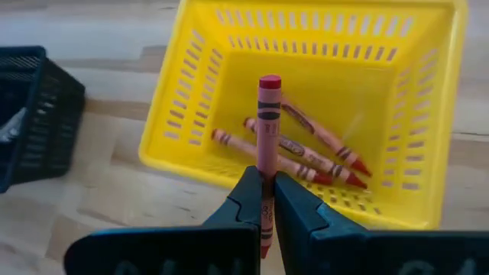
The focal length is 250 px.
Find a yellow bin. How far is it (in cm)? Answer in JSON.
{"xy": [362, 54], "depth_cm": 16.6}
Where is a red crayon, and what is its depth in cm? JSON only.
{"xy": [344, 152], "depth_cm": 16.3}
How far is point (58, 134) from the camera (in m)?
0.211
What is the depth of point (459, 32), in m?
0.115
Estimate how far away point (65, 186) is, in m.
0.227
